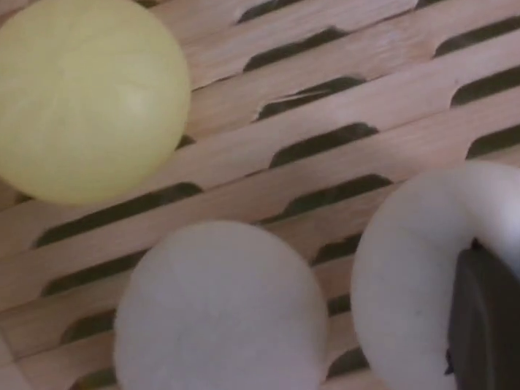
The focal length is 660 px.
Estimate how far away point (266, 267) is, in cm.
15.8
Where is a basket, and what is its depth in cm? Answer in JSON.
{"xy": [431, 14], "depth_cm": 18.9}
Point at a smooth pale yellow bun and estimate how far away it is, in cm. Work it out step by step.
Pixel: (81, 77)
Endpoints: (1, 176), (158, 20)
Apparent size = √((158 − 1)² + (176 − 20)²) = 221 px
Real size ≈ 6.0 cm
Depth = focal length × real size / apparent size = 660 × 6.0 / 221 = 17.9 cm
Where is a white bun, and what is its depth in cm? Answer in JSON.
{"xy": [483, 201], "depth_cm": 12.7}
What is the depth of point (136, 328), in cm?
15.9
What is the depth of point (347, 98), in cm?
18.9
